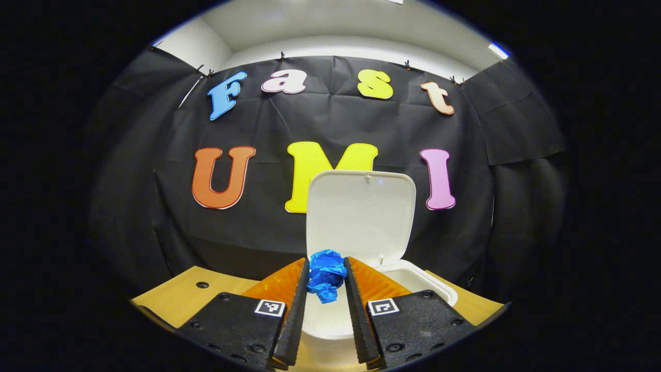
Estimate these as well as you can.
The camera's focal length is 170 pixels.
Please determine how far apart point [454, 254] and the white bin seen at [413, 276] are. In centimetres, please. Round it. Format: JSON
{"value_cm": 58}

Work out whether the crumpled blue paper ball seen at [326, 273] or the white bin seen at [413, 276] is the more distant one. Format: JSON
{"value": "white bin"}

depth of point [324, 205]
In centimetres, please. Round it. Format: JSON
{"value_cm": 24}

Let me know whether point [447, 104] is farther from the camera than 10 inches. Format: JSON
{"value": true}

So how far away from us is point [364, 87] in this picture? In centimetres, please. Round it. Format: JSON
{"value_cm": 65}

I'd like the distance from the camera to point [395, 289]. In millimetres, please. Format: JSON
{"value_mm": 80}

